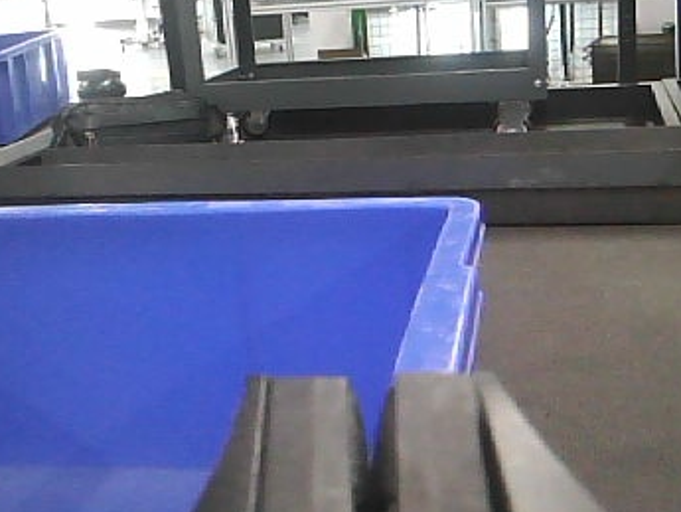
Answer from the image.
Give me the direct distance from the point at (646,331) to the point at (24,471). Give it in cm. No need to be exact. Just about 47 cm.
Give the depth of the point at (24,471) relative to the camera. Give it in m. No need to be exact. The depth is 0.64 m.
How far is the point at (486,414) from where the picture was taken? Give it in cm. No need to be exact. That's 10 cm.
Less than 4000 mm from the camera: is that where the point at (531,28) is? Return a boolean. true
